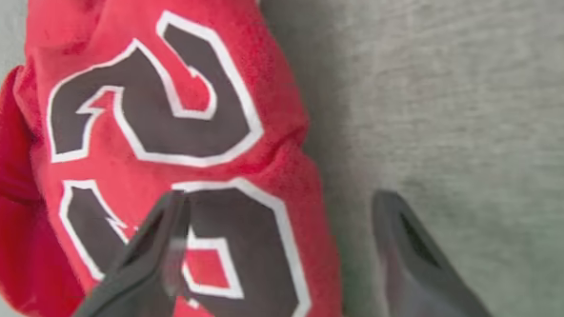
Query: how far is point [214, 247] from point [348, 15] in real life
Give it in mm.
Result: 62 mm
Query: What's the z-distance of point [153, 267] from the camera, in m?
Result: 0.081 m
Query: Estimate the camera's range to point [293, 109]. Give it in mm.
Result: 107 mm
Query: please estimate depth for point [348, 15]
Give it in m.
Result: 0.110 m
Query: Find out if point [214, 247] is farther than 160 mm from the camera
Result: no
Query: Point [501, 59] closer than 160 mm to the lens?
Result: yes
